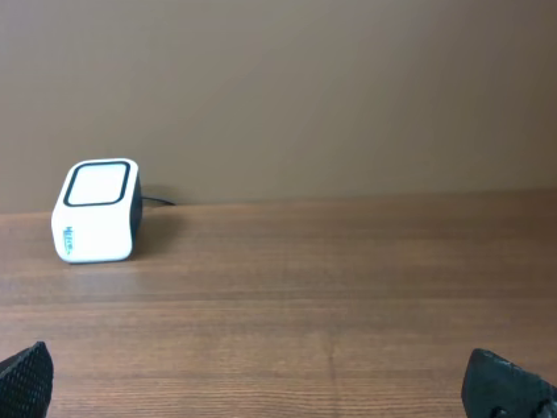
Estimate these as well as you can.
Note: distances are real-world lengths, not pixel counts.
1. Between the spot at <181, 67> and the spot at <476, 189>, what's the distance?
about 459 mm
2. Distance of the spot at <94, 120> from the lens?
about 573 mm
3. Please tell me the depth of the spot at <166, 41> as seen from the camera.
about 537 mm
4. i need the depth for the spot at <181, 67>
about 551 mm
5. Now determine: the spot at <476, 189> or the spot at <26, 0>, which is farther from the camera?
the spot at <476, 189>
